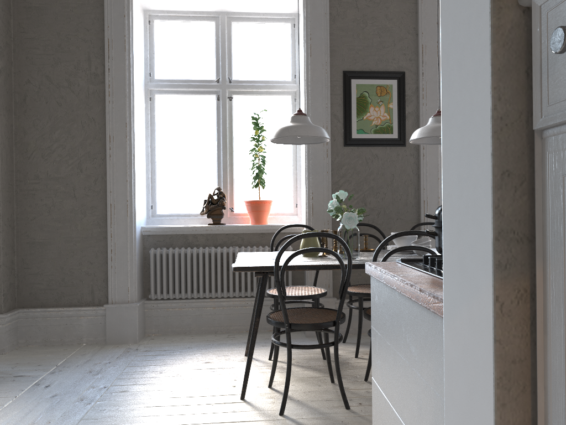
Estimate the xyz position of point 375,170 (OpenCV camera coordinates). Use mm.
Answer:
(590, -344, 4041)

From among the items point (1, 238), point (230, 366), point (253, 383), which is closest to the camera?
point (253, 383)

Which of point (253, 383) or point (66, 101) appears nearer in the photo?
point (253, 383)

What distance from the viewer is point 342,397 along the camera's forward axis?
8.25 feet

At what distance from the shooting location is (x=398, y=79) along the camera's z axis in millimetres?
4043

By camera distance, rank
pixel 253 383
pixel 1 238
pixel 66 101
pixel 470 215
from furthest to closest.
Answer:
pixel 66 101 > pixel 1 238 > pixel 253 383 > pixel 470 215

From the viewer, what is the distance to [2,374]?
3.12 m

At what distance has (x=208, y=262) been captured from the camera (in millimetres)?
4032

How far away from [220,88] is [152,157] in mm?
849

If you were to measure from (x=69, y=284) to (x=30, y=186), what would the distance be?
82cm

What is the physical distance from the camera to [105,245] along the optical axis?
3.84 metres

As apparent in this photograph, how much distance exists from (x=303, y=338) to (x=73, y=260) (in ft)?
6.25

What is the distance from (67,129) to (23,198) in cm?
64

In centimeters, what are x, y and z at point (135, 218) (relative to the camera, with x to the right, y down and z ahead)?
(-133, 5, 386)

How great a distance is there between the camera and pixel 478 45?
65cm

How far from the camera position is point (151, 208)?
4250 millimetres

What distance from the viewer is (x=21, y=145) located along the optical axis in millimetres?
3785

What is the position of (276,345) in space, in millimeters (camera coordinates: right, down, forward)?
(-157, 759, 2796)

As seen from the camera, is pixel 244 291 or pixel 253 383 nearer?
pixel 253 383

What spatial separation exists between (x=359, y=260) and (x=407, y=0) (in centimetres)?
244

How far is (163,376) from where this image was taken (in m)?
3.05

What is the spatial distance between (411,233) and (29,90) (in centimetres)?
317

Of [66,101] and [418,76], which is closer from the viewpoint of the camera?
[66,101]
